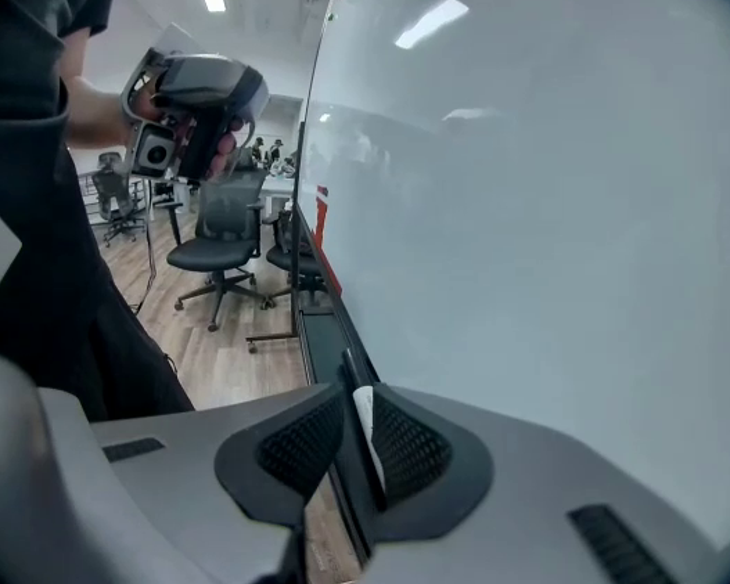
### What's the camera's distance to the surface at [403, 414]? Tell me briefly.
81 mm, roughly.

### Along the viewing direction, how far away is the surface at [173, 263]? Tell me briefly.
966 mm from the camera.

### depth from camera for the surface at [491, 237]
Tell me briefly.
78 mm, roughly.

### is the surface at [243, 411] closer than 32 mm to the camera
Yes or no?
no

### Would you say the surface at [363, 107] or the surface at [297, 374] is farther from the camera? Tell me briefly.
My answer is the surface at [297, 374].

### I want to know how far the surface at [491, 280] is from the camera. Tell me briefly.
Maybe 80 mm.

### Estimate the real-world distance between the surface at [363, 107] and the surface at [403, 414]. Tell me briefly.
Best guess: 278 mm.

